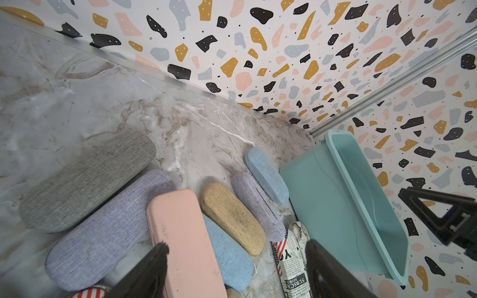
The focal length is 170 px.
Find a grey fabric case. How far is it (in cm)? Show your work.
Pixel: (58, 203)
Endpoints: (75, 163), (102, 203)
Apparent size = √((102 − 75)² + (203 − 163)²) = 48 px
Physical size ≈ 5.7 cm
Depth = focal length × physical size ÷ apparent size = 170 × 5.7 ÷ 48 = 20.2 cm
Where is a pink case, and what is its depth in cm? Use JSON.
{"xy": [178, 228], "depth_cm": 22.3}
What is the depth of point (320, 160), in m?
0.389
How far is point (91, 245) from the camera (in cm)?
18.5
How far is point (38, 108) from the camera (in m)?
0.230
